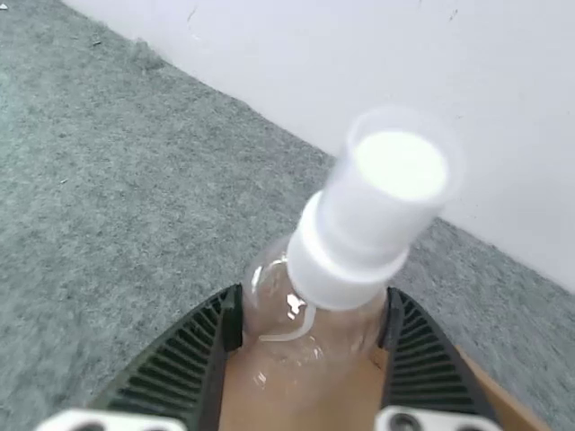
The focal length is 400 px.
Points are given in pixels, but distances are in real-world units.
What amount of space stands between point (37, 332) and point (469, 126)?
280 millimetres

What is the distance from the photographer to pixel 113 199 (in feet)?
0.880

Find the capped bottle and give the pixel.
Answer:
(364, 220)

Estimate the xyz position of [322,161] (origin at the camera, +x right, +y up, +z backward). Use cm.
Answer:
(2.2, 4.6, -33.9)

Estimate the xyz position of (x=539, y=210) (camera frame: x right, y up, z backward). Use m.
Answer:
(0.165, 0.004, -0.275)

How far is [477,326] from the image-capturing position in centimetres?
25.9

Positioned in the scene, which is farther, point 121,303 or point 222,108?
point 222,108

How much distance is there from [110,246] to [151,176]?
6.5 centimetres

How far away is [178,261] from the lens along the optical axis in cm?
24.7

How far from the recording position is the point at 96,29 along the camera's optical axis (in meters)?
0.405

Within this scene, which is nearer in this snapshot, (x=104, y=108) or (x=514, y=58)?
(x=514, y=58)

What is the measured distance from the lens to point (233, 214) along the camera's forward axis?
11.04 inches

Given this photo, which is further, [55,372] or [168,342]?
[55,372]

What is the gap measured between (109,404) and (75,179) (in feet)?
0.782

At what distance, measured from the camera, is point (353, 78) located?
0.296m

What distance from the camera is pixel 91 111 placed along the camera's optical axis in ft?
1.058

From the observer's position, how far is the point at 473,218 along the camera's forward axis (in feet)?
1.005

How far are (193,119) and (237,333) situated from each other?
0.260 meters
